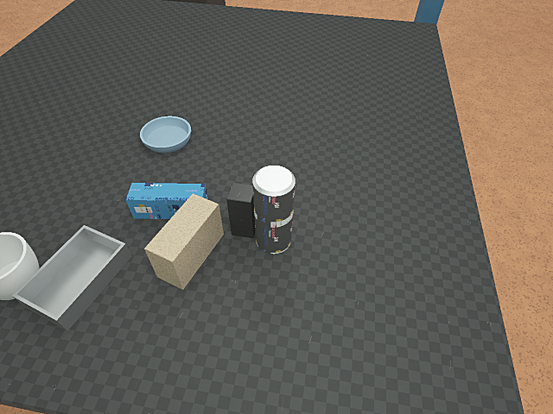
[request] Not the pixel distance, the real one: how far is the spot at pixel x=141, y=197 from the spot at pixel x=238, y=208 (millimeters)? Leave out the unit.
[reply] 154
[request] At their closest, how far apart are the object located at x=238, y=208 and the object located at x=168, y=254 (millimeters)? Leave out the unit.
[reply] 12
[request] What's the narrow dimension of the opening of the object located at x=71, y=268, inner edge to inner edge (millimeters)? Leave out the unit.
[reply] 67
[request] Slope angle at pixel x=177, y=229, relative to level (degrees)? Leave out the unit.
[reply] 0
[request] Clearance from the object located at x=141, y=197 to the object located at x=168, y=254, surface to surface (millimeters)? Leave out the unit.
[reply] 9
